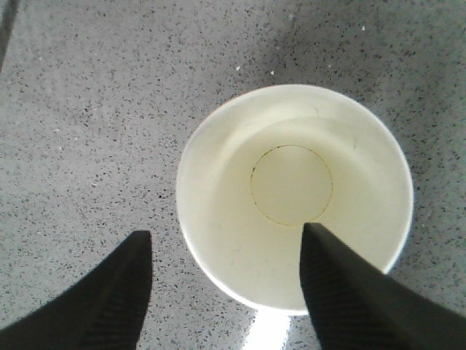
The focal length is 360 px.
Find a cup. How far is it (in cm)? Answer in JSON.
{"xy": [288, 156], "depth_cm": 26.3}
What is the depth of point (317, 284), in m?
0.10
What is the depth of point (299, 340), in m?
0.26
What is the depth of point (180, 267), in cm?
27.5
